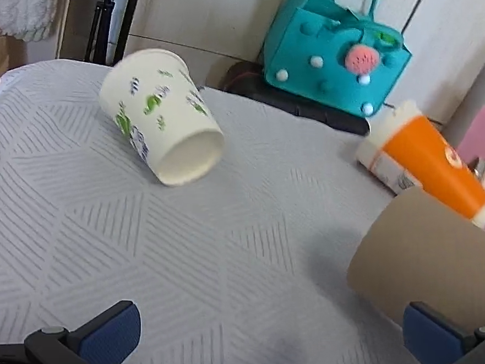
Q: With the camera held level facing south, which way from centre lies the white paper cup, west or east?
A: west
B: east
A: B
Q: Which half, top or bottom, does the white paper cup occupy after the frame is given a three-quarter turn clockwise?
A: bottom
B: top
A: A
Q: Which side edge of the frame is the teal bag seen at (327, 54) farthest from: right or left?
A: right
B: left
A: B
